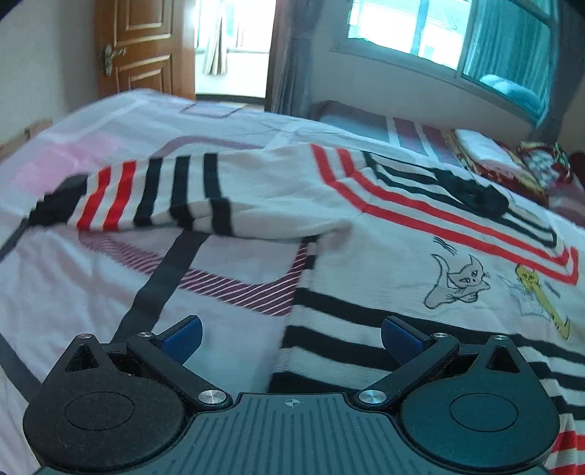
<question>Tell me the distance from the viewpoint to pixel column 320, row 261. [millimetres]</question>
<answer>approx. 235 mm</answer>
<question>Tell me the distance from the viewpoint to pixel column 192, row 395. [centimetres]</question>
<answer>approx. 6.4 cm</answer>
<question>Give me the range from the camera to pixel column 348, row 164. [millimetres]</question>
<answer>approx. 363 mm</answer>
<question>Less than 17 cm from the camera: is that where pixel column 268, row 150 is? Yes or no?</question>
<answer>no</answer>
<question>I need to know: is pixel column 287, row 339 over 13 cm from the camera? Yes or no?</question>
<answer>yes</answer>
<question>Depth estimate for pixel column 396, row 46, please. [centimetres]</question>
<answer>approx. 138.4 cm</answer>
